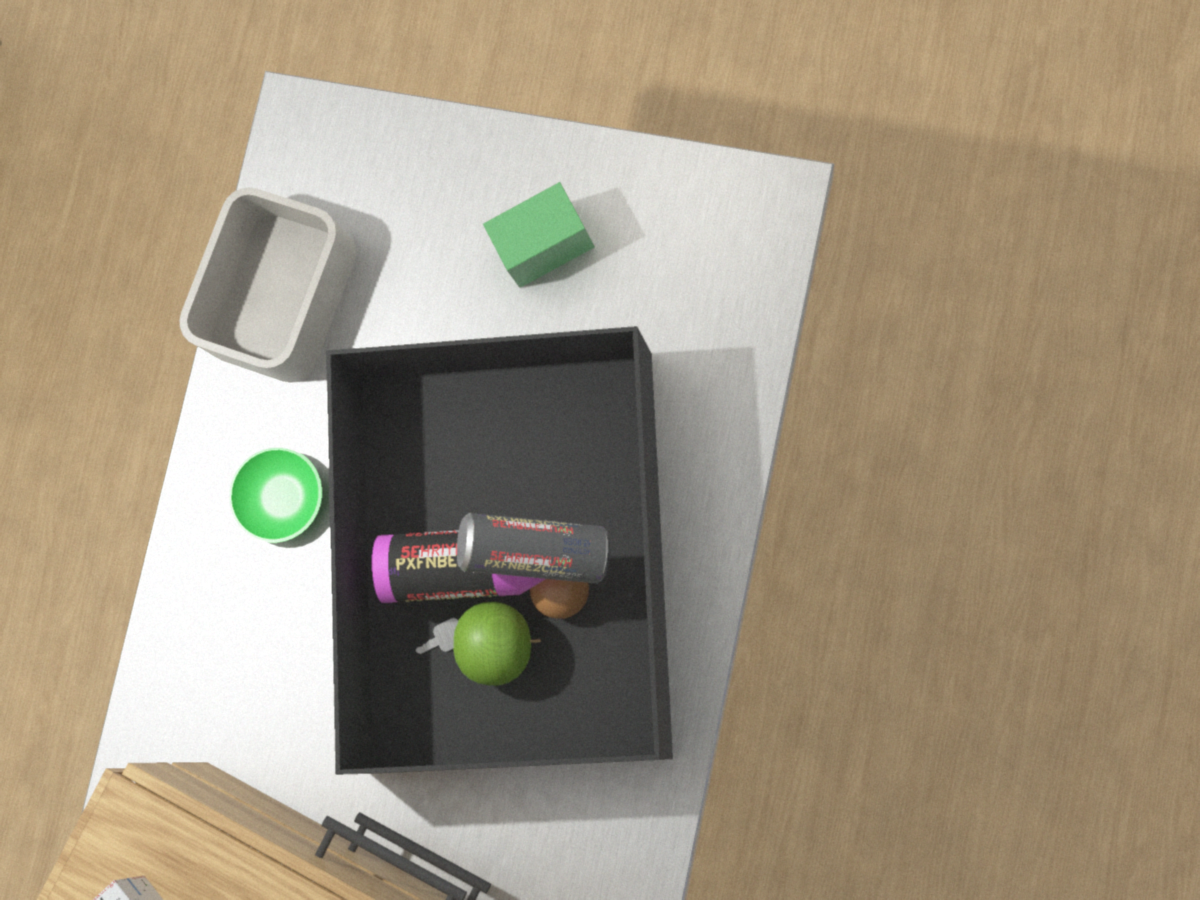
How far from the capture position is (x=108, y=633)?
9.216 ft

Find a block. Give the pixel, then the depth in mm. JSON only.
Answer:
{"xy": [538, 235], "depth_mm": 1822}

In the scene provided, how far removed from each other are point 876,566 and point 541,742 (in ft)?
3.200

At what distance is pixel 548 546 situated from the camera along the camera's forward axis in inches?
66.44

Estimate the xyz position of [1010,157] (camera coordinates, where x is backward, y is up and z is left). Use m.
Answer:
(-2.733, 0.429, -0.602)

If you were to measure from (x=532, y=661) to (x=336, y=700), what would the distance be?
0.672 ft

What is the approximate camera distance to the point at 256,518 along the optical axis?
1881mm

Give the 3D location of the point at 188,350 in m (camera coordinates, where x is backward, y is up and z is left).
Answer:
(-2.864, 0.153, 0.632)

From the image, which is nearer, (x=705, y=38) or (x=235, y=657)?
(x=235, y=657)

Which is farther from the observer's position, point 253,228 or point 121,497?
point 121,497

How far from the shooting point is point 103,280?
2.903 metres

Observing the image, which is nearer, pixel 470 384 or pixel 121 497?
pixel 470 384

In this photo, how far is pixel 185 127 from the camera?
9.596ft

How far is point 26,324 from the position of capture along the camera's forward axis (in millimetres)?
2909

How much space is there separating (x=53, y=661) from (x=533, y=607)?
1.253 metres

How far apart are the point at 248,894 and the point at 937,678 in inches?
50.74

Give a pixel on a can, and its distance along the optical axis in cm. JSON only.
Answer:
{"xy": [533, 548], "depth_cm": 168.4}

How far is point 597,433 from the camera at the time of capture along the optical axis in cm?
185.0

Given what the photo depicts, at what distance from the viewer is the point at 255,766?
184.7 centimetres
